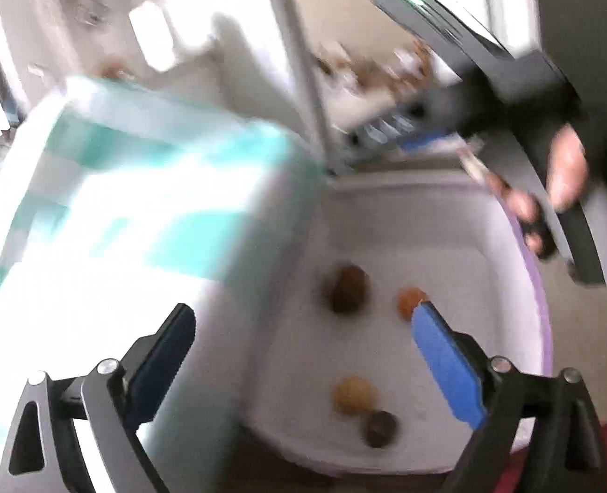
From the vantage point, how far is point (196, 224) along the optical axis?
0.167 m

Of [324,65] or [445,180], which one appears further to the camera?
[324,65]

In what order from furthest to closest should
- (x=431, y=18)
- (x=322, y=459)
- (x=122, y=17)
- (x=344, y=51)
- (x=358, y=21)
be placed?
(x=344, y=51) > (x=358, y=21) > (x=122, y=17) > (x=322, y=459) > (x=431, y=18)

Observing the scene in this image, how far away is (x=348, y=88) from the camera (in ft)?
7.527

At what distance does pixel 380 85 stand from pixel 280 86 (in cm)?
167.0

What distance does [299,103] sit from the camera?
1131 millimetres

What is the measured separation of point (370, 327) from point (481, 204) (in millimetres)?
214

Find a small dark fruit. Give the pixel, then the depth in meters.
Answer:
(381, 428), 0.238 meters

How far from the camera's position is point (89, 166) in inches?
10.16

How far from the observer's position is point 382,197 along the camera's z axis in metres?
0.373

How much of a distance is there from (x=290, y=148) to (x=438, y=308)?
26.1cm

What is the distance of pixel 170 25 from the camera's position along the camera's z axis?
2.302ft

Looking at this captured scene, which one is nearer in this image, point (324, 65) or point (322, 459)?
point (322, 459)

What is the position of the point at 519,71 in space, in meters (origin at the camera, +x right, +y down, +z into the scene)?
(0.096, -0.075, 0.082)

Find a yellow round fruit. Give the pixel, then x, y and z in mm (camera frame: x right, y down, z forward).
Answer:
[353, 396], at (53, 160, 275)

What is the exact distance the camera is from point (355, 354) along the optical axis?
31.8cm

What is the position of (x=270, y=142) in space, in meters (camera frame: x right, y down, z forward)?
(-0.027, -0.083, 0.221)

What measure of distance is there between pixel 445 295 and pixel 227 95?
123.5 cm

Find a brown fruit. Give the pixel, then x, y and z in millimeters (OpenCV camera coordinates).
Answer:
(346,288), at (51, 50, 338)

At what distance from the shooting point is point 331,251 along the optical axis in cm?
41.1
